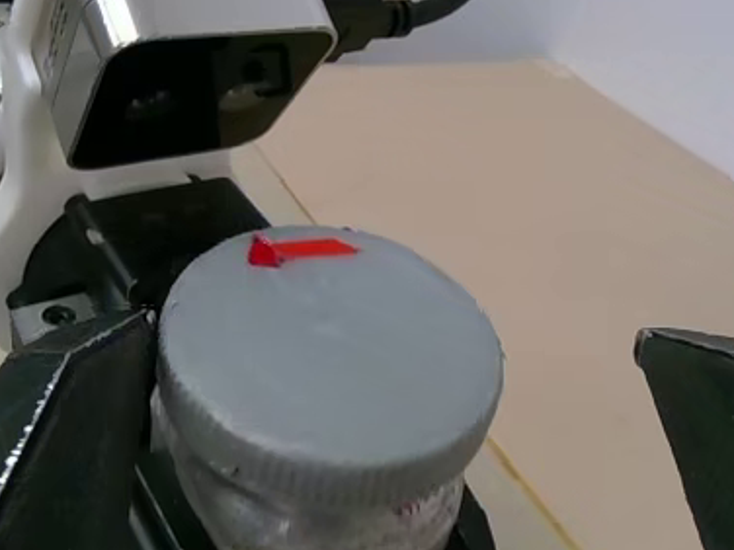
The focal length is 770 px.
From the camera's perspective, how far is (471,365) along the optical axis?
101mm

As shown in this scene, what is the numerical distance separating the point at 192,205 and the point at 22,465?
0.339 ft

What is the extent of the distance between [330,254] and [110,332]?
42 mm

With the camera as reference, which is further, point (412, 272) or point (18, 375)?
point (412, 272)

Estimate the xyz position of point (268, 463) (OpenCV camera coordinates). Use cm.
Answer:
(-1.1, 2.1, 8.5)

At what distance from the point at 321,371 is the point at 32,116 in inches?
3.30

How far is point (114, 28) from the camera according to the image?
0.108 metres

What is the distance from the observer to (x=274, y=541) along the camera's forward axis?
9.4 centimetres

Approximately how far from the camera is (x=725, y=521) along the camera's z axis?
8.4 centimetres

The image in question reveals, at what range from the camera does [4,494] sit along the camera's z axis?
60mm

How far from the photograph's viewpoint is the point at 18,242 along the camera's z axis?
16.4 centimetres

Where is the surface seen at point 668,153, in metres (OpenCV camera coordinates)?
(0.292, -0.118, 0.755)

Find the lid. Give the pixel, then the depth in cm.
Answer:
[325, 340], 9.9 cm

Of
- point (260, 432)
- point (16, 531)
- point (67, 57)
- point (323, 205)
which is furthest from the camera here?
point (323, 205)

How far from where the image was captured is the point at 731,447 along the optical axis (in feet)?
0.271

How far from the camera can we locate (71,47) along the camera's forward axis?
0.383 feet

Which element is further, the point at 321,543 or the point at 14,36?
the point at 14,36
